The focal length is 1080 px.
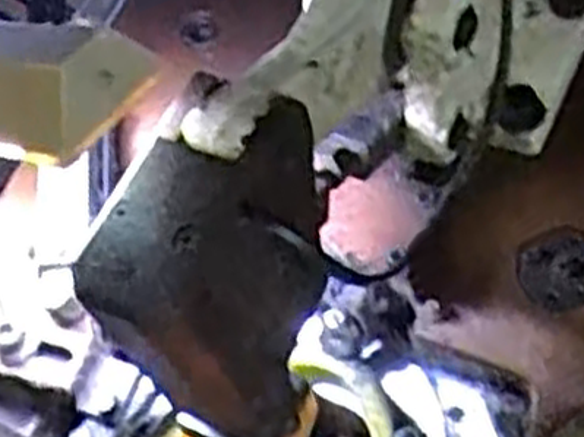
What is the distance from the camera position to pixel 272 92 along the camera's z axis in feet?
1.329

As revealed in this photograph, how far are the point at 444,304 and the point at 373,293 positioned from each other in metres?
0.035

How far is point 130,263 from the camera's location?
37.4 cm

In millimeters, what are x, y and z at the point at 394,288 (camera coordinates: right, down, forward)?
(51, 35, 547)

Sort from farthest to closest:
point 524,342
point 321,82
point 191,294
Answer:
point 524,342
point 321,82
point 191,294

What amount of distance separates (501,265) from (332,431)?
6.81 inches

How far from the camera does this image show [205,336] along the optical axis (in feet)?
1.336

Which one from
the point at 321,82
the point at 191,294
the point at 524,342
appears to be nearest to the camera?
the point at 191,294

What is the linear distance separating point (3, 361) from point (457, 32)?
0.284 m

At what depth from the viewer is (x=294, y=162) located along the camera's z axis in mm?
408

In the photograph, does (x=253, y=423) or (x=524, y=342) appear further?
(x=524, y=342)

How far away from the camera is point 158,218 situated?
1.253 feet

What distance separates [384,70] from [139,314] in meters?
0.175

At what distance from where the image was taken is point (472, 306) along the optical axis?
1.769 feet

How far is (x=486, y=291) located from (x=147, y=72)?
228 mm

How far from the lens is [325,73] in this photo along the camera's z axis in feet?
1.436

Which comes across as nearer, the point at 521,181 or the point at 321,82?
the point at 321,82

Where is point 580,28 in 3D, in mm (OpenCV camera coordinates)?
(155, -102, 582)

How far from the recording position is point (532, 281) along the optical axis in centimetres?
53.8

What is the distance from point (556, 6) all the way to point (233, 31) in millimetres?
196

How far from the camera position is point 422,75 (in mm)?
492

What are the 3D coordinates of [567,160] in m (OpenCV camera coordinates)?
(0.142, -0.030, 0.564)

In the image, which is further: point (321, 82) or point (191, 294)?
point (321, 82)
